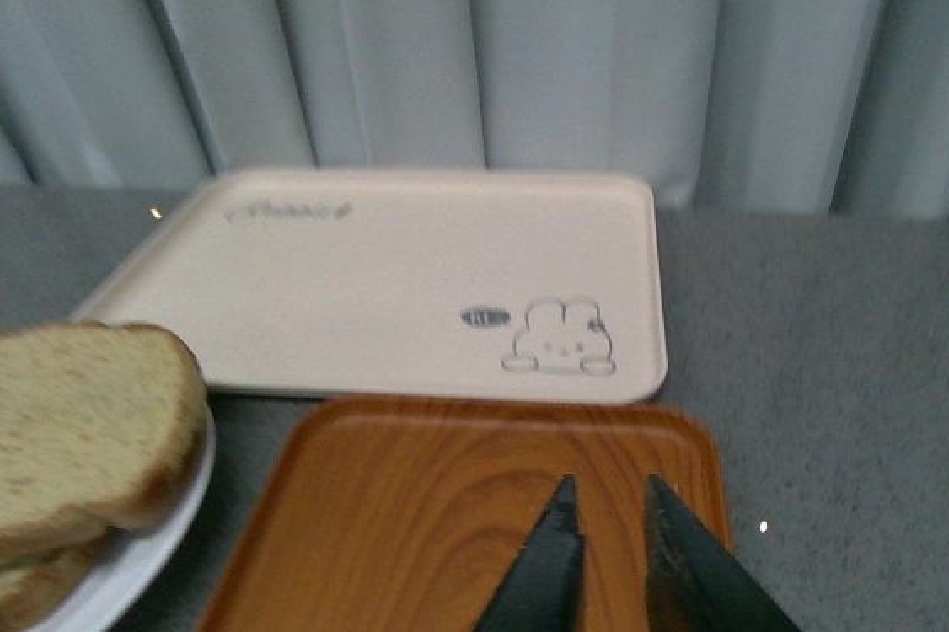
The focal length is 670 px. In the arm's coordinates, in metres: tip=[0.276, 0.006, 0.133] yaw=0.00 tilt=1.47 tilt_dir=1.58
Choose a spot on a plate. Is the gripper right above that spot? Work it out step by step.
Plate: at (128, 563)
Going straight down, the gripper lands: below the image
Offset right in the image ~ -0.189 m
Offset up in the image ~ 0.101 m
Image right, in the arm's axes = (cos(yaw), sin(yaw)) = (cos(0.00), sin(0.00)) = (1.000, 0.000)
Image up, in the arm's axes = (-sin(yaw), cos(yaw)) = (0.000, 1.000)
Move = offset right * image right + offset up * image up = -0.189 * (1.000, 0.000) + 0.101 * (0.000, 1.000) = (-0.189, 0.101) m
Goal = tip + move = (0.276, 0.006) + (-0.189, 0.101) = (0.087, 0.107) m
Length of the move = sqrt((-0.189)**2 + 0.101**2) = 0.214 m
Lined up (within 0.02 m)? 0.214 >= 0.02, so no
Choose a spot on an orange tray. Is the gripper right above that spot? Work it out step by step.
Orange tray: at (395, 516)
Going straight down, the gripper lands: below the image
Offset right in the image ~ -0.087 m
Offset up in the image ~ 0.143 m
Image right, in the arm's axes = (cos(yaw), sin(yaw)) = (cos(0.00), sin(0.00)) = (1.000, 0.000)
Image up, in the arm's axes = (-sin(yaw), cos(yaw)) = (0.000, 1.000)
Move = offset right * image right + offset up * image up = -0.087 * (1.000, 0.000) + 0.143 * (0.000, 1.000) = (-0.087, 0.143) m
Goal = tip + move = (0.276, 0.006) + (-0.087, 0.143) = (0.189, 0.149) m
Length of the move = sqrt((-0.087)**2 + 0.143**2) = 0.167 m
Lined up (within 0.02 m)? 0.167 >= 0.02, so no
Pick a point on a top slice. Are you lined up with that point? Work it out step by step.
Top slice: at (103, 403)
Going straight down, the gripper lands: below the image
Offset right in the image ~ -0.206 m
Offset up in the image ~ 0.150 m
Image right, in the arm's axes = (cos(yaw), sin(yaw)) = (cos(0.00), sin(0.00)) = (1.000, 0.000)
Image up, in the arm's axes = (-sin(yaw), cos(yaw)) = (0.000, 1.000)
Move = offset right * image right + offset up * image up = -0.206 * (1.000, 0.000) + 0.150 * (0.000, 1.000) = (-0.206, 0.150) m
Goal = tip + move = (0.276, 0.006) + (-0.206, 0.150) = (0.070, 0.156) m
Length of the move = sqrt((-0.206)**2 + 0.150**2) = 0.255 m
Lined up (within 0.02 m)? 0.255 >= 0.02, so no
